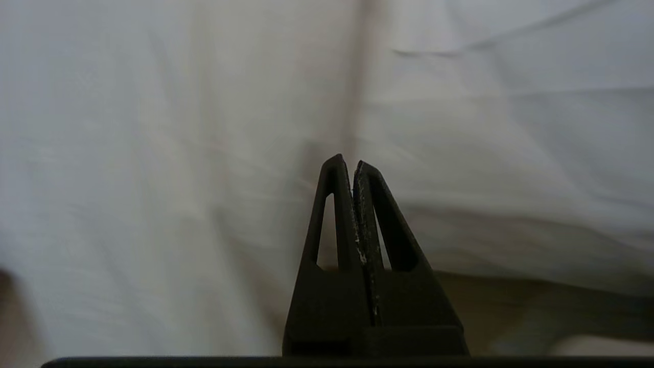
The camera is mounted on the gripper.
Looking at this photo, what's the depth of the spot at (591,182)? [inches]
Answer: 5.8
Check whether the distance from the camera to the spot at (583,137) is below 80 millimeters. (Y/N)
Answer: N
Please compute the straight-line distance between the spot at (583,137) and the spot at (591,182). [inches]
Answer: 0.8
